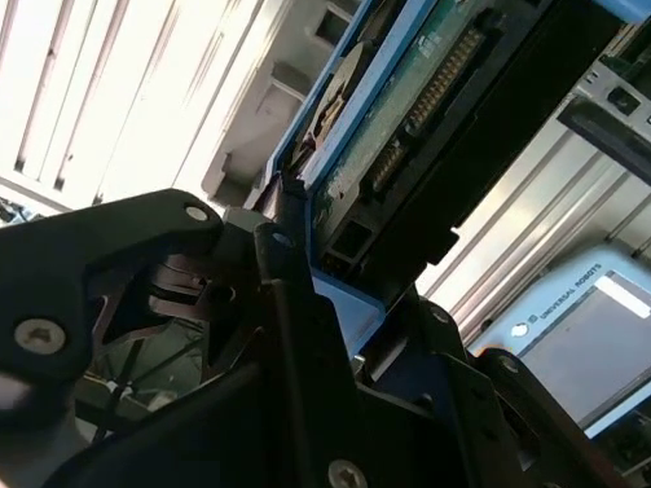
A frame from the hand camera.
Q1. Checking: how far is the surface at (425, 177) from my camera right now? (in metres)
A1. 0.117

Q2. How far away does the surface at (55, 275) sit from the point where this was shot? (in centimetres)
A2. 7.6

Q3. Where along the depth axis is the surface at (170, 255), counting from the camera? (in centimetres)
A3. 10.0

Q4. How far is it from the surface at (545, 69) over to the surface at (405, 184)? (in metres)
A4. 0.036

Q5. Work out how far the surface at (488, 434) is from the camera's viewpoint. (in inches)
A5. 3.4

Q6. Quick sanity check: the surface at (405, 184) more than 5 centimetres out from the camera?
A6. yes

